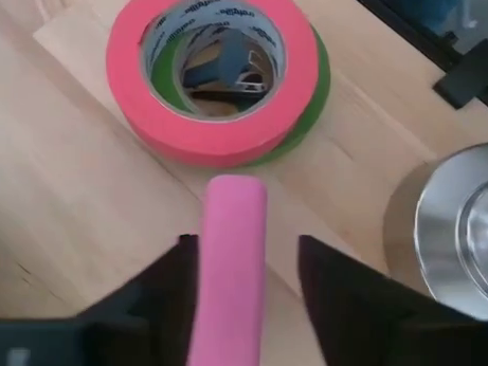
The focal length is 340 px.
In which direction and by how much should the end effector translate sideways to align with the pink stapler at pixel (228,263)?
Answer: Left: 7 millimetres.
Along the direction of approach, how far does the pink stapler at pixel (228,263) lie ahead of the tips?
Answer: 23 millimetres.
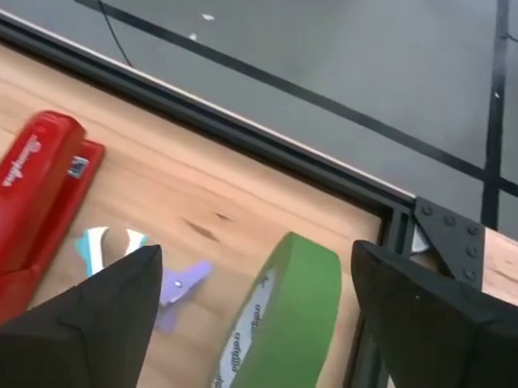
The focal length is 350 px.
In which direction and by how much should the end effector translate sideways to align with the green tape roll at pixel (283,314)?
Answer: Right: 11 millimetres.
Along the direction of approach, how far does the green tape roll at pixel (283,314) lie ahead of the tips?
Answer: 15 millimetres.
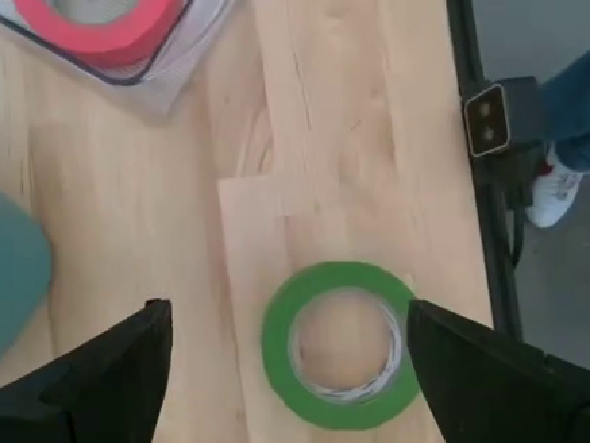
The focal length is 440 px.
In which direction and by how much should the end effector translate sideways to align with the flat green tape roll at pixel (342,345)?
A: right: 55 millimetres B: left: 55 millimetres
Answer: A
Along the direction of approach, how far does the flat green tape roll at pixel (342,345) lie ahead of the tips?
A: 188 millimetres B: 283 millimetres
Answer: A
